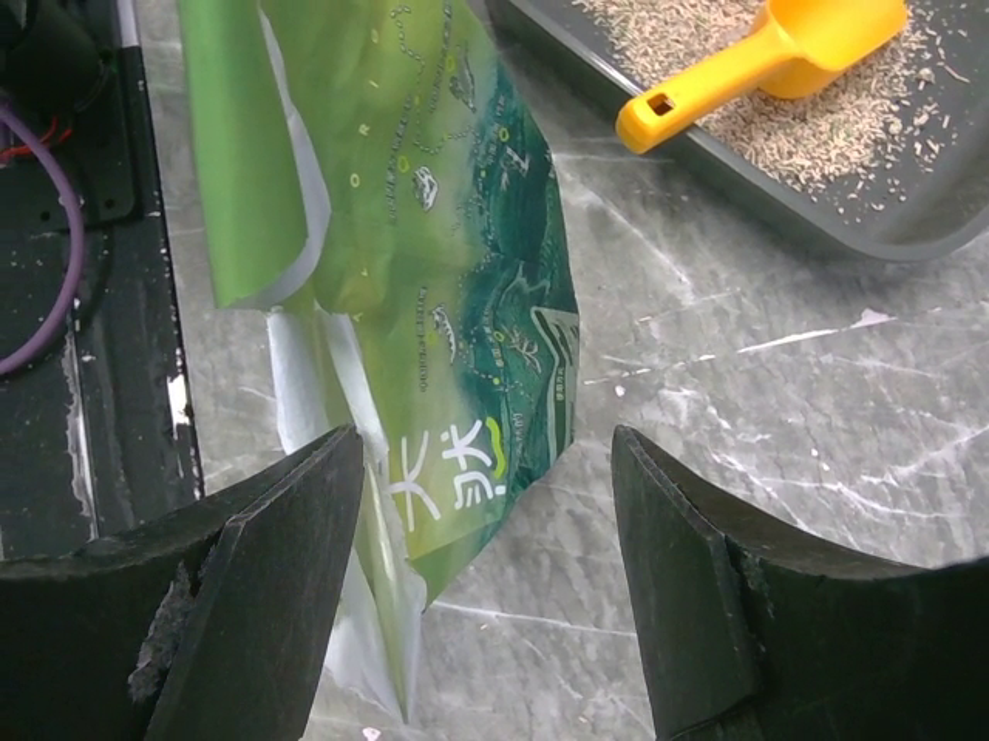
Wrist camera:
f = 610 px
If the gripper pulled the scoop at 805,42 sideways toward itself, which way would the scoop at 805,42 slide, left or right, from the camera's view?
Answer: left
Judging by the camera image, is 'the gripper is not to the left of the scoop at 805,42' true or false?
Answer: false
